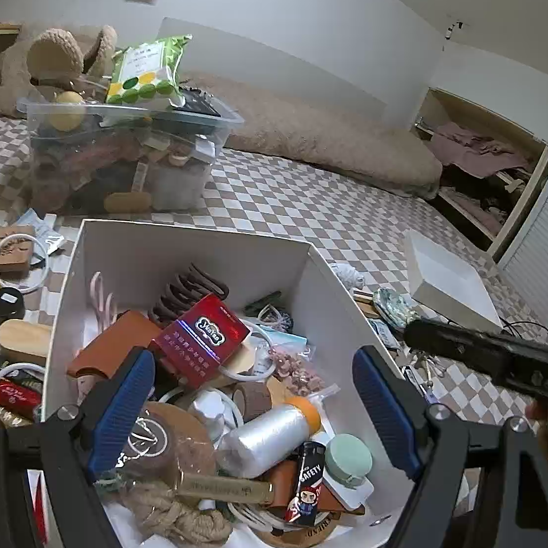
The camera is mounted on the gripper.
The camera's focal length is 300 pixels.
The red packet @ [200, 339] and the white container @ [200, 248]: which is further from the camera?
The white container is more distant.
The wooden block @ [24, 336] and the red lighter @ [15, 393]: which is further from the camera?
The wooden block is more distant.
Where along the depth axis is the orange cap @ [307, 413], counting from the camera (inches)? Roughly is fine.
9 inches.
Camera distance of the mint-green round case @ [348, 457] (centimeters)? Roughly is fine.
Looks like 22 centimeters.
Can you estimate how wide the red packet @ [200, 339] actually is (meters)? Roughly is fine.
That'd be about 0.06 meters.
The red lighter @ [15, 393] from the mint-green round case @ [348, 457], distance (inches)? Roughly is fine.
roughly 12 inches
